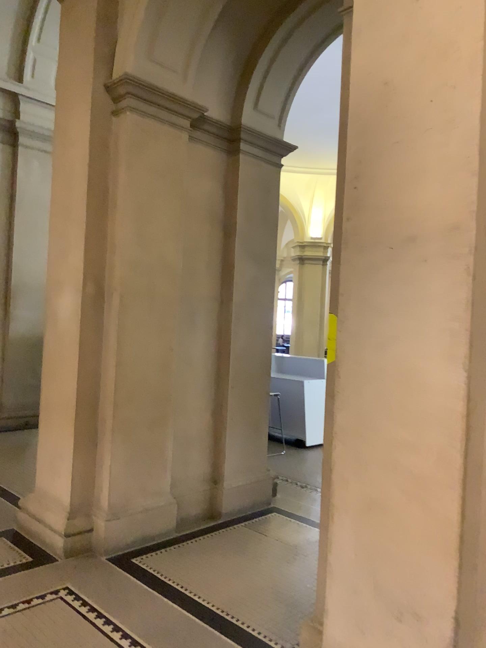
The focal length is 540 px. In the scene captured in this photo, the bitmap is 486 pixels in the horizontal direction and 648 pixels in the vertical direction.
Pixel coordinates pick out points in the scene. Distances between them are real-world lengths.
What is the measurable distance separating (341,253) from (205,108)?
257 cm

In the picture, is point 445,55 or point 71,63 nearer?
point 445,55

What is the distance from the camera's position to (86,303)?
3.79 meters

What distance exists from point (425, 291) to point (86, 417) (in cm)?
268

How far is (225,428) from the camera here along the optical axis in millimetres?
4539

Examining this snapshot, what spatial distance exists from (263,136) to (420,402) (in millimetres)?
3278

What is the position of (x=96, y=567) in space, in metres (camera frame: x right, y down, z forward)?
(-0.93, 1.59, 3.42)

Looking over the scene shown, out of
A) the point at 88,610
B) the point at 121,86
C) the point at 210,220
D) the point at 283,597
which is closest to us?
the point at 88,610

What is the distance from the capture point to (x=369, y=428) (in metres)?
2.06

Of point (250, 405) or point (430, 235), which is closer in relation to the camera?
point (430, 235)

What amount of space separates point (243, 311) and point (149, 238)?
3.69 feet

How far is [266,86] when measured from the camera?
4.50m

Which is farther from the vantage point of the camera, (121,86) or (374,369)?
(121,86)

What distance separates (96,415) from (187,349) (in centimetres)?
86

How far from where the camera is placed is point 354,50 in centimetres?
223

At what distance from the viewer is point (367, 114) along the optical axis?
2.14 metres

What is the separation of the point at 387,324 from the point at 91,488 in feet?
8.63

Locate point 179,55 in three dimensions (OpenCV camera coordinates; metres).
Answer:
(-0.45, -1.88, 3.89)

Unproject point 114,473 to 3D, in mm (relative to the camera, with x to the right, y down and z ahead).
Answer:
(-890, 1086, 3746)

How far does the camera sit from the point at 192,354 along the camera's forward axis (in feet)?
14.0

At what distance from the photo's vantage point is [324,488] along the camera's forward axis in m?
2.25

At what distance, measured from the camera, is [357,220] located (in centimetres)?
215

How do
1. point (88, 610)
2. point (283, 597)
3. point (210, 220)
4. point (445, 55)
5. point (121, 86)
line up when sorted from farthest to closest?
1. point (210, 220)
2. point (121, 86)
3. point (283, 597)
4. point (88, 610)
5. point (445, 55)
